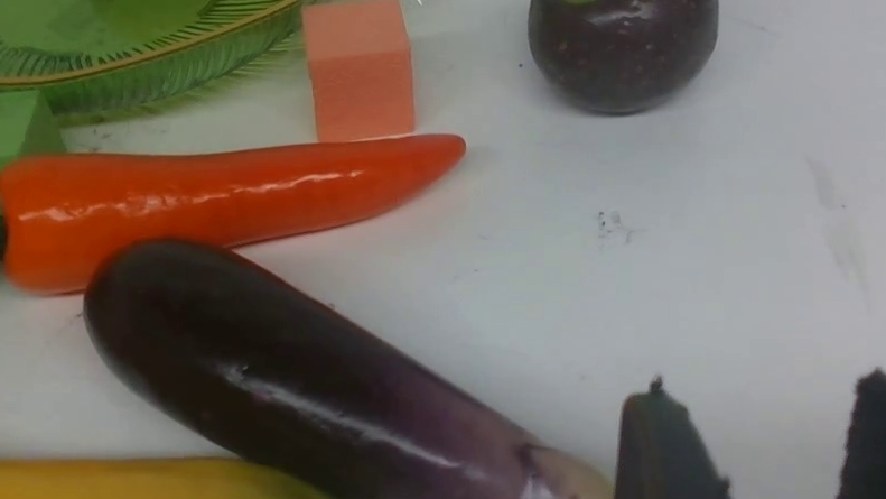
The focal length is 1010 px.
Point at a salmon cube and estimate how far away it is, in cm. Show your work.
Pixel: (361, 71)
Edge pixels: (309, 76), (411, 63)
Span in pixels = √((411 - 309)² + (76 - 63)²) = 103 px
Physical span ≈ 3.4 cm
Distance from the camera = focal length × physical span / span in pixels = 1010 × 3.4 / 103 = 33.3 cm
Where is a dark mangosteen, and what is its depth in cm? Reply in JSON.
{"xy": [625, 36], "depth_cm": 32.7}
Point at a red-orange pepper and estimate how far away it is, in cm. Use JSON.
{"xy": [223, 199], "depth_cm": 30.9}
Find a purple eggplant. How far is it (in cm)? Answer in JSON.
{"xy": [304, 395], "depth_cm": 23.5}
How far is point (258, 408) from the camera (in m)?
0.238
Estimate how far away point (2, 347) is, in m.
0.305
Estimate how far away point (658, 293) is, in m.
0.298
